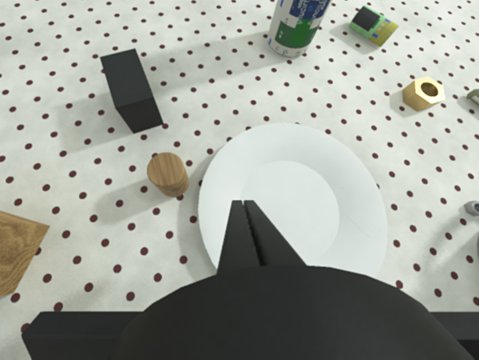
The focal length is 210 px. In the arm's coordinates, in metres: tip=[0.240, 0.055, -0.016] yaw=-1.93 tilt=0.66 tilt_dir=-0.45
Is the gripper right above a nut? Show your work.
Nut: at (472, 208)
Where the gripper would land if it went straight down: (231, 216)
Gap right in the image ≈ 0.236 m
Gap up in the image ≈ 0.009 m
Image right, in the arm's axes = (cos(yaw), sin(yaw)) = (cos(-1.93), sin(-1.93)) = (-0.352, -0.936)
Image up, in the arm's axes = (-sin(yaw), cos(yaw)) = (0.936, -0.352)
Move = gap right × image right + gap up × image up = 0.236 × (-0.352, -0.936) + 0.009 × (0.936, -0.352) = (-0.075, -0.224) m
New position = tip + move = (0.240, 0.055) + (-0.075, -0.224) = (0.165, -0.169) m
Length of the move = √((-0.075)² + (-0.224)²) = 0.236 m
Lined up (within 0.02 m)? 0.236 ≥ 0.02, so no
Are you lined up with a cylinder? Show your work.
Cylinder: at (168, 174)
Where the gripper would land if it went straight down: (231, 216)
Gap right in the image ≈ -0.050 m
Gap up in the image ≈ 0.028 m
Image right, in the arm's axes = (cos(yaw), sin(yaw)) = (cos(-1.93), sin(-1.93)) = (-0.352, -0.936)
Image up, in the arm's axes = (-sin(yaw), cos(yaw)) = (0.936, -0.352)
Move = gap right × image right + gap up × image up = -0.050 × (-0.352, -0.936) + 0.028 × (0.936, -0.352) = (0.044, 0.037) m
New position = tip + move = (0.240, 0.055) + (0.044, 0.037) = (0.284, 0.092) m
Length of the move = √(0.044² + 0.037²) = 0.057 m
Lined up (within 0.02 m)? 0.057 ≥ 0.02, so no
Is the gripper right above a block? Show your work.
Block: at (131, 90)
Where the gripper would land if it went straight down: (231, 216)
Gap right in the image ≈ -0.087 m
Gap up in the image ≈ 0.100 m
Image right, in the arm's axes = (cos(yaw), sin(yaw)) = (cos(-1.93), sin(-1.93)) = (-0.352, -0.936)
Image up, in the arm's axes = (-sin(yaw), cos(yaw)) = (0.936, -0.352)
Move = gap right × image right + gap up × image up = -0.087 × (-0.352, -0.936) + 0.100 × (0.936, -0.352) = (0.124, 0.046) m
New position = tip + move = (0.240, 0.055) + (0.124, 0.046) = (0.364, 0.101) m
Length of the move = √(0.124² + 0.046²) = 0.132 m
Lined up (within 0.02 m)? 0.132 ≥ 0.02, so no
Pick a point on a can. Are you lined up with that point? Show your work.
Can: at (300, 12)
Where the gripper would land if it went straight down: (231, 216)
Gap right in the image ≈ 0.067 m
Gap up in the image ≈ 0.192 m
Image right, in the arm's axes = (cos(yaw), sin(yaw)) = (cos(-1.93), sin(-1.93)) = (-0.352, -0.936)
Image up, in the arm's axes = (-sin(yaw), cos(yaw)) = (0.936, -0.352)
Move = gap right × image right + gap up × image up = 0.067 × (-0.352, -0.936) + 0.192 × (0.936, -0.352) = (0.156, -0.130) m
New position = tip + move = (0.240, 0.055) + (0.156, -0.130) = (0.396, -0.075) m
Length of the move = √(0.156² + (-0.130)²) = 0.203 m
Lined up (within 0.02 m)? 0.203 ≥ 0.02, so no
